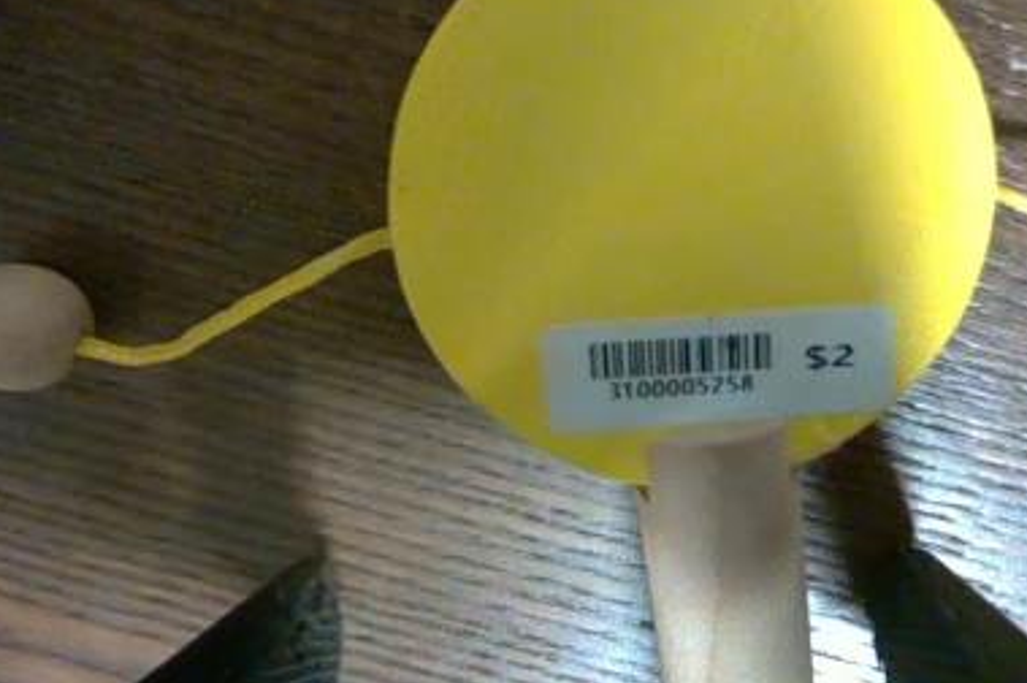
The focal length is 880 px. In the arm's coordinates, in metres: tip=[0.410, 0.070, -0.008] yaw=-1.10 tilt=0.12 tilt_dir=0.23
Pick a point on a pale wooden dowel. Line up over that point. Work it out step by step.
Pale wooden dowel: pixel (722, 524)
Spot straight below the gripper: (583, 590)
Offset right in the image ≈ 0.012 m
Offset up in the image ≈ 0.019 m
Image right, in the arm's axes = (cos(yaw), sin(yaw)) = (cos(-1.10), sin(-1.10)) = (0.454, -0.891)
Image up, in the arm's axes = (-sin(yaw), cos(yaw)) = (0.891, 0.454)
Move = offset right · image right + offset up · image up = 0.012 · (0.454, -0.891) + 0.019 · (0.891, 0.454) = (0.022, -0.002) m
Target = tip + move = (0.410, 0.070) + (0.022, -0.002) = (0.432, 0.068) m
Length of the move = √(0.022² + (-0.002)²) = 0.022 m
Lined up to begin with (within 0.02 m)? 0.022 ≥ 0.02, so no
